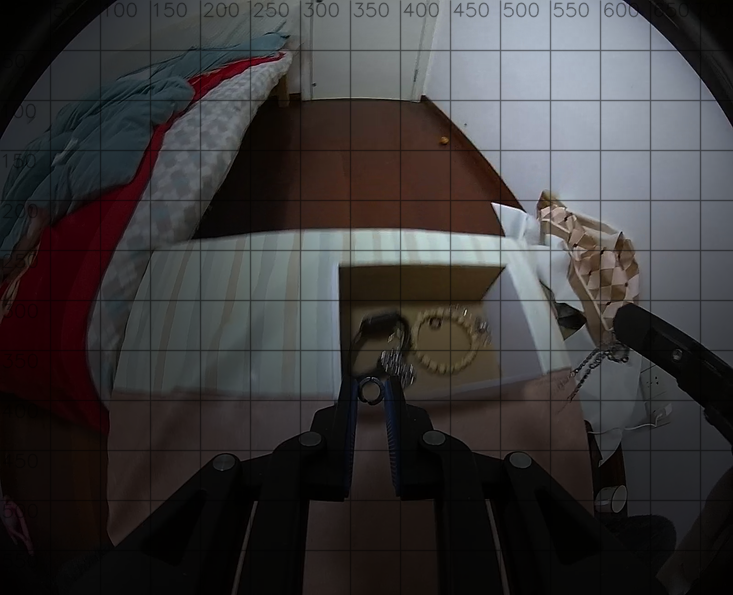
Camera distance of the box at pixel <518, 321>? That's 24.8 cm.
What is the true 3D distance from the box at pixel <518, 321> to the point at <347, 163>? Roughly 120.2 cm.
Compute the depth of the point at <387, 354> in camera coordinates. I'd estimate 26.0 cm.
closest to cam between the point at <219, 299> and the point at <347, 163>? The point at <219, 299> is closer.
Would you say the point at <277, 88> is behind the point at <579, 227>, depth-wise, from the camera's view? yes
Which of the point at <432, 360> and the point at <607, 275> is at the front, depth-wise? the point at <432, 360>
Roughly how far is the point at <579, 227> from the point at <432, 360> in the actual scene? Straight line: 77.7 cm.
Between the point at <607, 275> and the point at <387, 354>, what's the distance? The distance is about 70.7 cm.
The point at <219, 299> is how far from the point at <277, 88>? ~199.8 cm
